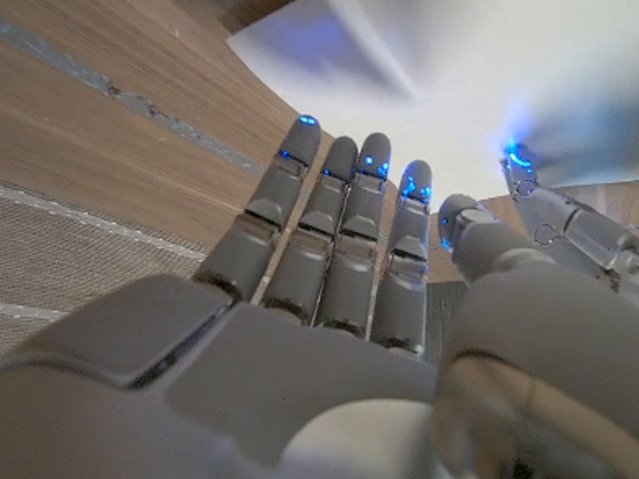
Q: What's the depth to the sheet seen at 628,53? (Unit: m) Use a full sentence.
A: The range from the camera to the sheet seen at 628,53 is 0.154 m.
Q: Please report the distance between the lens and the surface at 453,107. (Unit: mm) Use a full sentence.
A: The surface at 453,107 lies at roughly 209 mm from the camera.
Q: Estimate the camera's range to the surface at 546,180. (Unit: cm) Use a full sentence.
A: Measured from the camera, the surface at 546,180 is 27.5 cm away.
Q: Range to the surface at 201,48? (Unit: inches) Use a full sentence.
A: The z-distance from the camera to the surface at 201,48 is 7.9 in.
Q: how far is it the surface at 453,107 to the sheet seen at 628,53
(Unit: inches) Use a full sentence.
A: Measured in 3D, the distance from the surface at 453,107 to the sheet seen at 628,53 is 3.4 in.
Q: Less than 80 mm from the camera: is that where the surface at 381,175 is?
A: no
